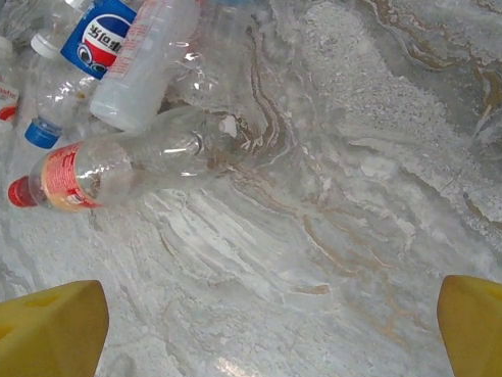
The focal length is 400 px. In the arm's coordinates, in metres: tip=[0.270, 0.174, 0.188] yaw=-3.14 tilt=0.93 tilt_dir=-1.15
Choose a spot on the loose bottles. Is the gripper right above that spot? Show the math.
Loose bottles: pixel (145, 45)
Spot straight below the gripper: (413, 301)
Error right in the image ≈ -0.179 m
Error up in the image ≈ 0.206 m
Image right, in the arm's axes = (cos(yaw), sin(yaw)) = (cos(-3.14), sin(-3.14)) = (-1.000, -0.002)
Image up, in the arm's axes = (-sin(yaw), cos(yaw)) = (0.002, -1.000)
Move = error right · image right + error up · image up = -0.179 · (-1.000, -0.002) + 0.206 · (0.002, -1.000) = (0.179, -0.206) m
New position = tip + move = (0.270, 0.174) + (0.179, -0.206) = (0.449, -0.032) m
Distance to move = √(0.179² + (-0.206)²) = 0.273 m
Lined up (within 0.02 m)? 0.273 ≥ 0.02, so no
